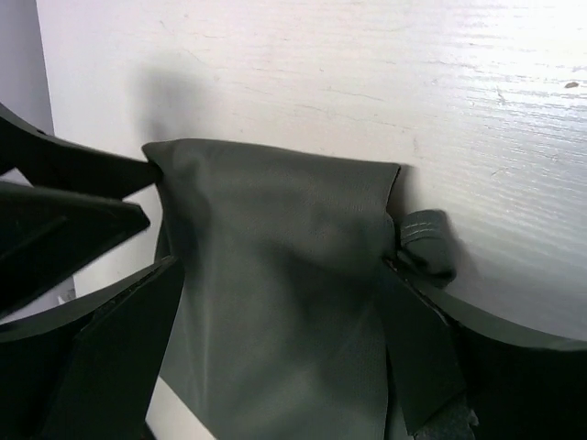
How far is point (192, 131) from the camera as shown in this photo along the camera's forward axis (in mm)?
267

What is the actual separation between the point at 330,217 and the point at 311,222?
11mm

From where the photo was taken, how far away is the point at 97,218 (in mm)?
175

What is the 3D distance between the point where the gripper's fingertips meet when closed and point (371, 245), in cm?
4.1

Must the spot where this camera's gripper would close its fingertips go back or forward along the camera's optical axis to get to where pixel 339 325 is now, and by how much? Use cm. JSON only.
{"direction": "forward", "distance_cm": 2.4}

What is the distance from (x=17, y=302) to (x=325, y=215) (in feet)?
0.50

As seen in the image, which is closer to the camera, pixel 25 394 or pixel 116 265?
pixel 25 394

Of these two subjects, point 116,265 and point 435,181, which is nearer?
point 435,181

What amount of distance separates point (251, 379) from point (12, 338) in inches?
6.89

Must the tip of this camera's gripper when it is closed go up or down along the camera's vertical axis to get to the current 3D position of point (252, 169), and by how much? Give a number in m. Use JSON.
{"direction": "up", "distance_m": 0.047}

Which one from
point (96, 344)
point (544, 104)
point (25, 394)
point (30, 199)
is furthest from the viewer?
point (30, 199)

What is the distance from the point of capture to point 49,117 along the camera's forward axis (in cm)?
58.0

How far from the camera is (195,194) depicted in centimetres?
23.6

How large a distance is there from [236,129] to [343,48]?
92mm

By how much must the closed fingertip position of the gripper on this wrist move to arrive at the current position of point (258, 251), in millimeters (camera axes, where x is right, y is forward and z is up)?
(-14, 52, 2)

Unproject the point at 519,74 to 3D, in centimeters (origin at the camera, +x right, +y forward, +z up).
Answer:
(7.3, 11.5, 4.9)

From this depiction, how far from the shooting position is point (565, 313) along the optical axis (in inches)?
4.69

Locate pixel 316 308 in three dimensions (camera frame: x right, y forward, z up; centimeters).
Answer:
(1.2, 18.1, -4.2)

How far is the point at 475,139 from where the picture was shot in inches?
5.07

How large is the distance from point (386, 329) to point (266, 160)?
4.16 inches

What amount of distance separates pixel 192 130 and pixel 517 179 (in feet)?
0.71

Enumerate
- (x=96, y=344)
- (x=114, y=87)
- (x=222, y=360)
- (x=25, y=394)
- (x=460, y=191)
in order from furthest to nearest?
(x=114, y=87) > (x=222, y=360) > (x=460, y=191) > (x=96, y=344) > (x=25, y=394)

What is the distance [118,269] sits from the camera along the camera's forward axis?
468 millimetres

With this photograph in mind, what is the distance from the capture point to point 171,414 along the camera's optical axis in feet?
1.40

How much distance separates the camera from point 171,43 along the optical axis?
10.38 inches

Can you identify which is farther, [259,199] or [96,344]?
[259,199]

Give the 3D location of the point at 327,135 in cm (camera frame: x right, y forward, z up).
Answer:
(1.7, 17.6, 4.4)
